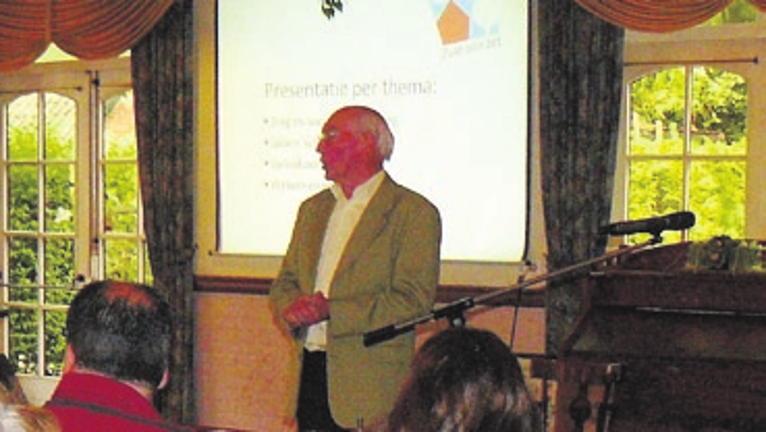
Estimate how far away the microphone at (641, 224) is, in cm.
552.3
